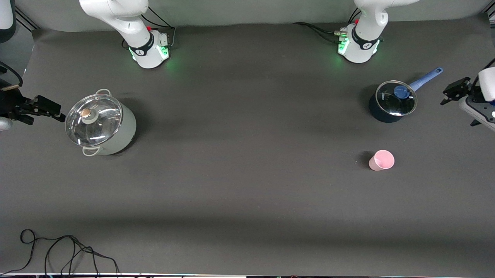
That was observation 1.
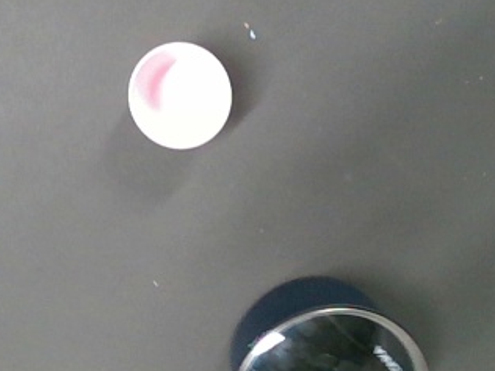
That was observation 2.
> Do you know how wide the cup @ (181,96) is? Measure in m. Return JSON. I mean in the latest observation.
{"value_m": 0.078}
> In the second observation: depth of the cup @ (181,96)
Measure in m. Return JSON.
{"value_m": 0.493}
